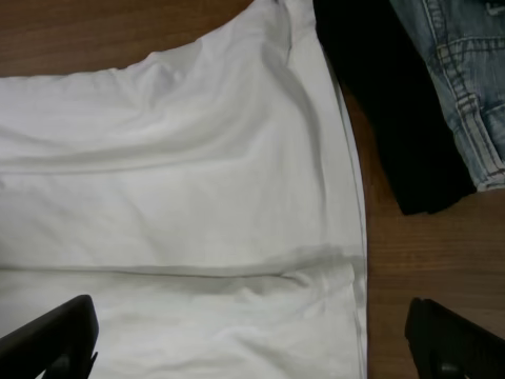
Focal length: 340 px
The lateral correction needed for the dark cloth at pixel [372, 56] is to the right.
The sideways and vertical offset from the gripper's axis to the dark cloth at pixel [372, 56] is 0.083 meters to the right and 0.056 meters up.
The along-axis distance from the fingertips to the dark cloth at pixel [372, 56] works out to 0.196 meters.
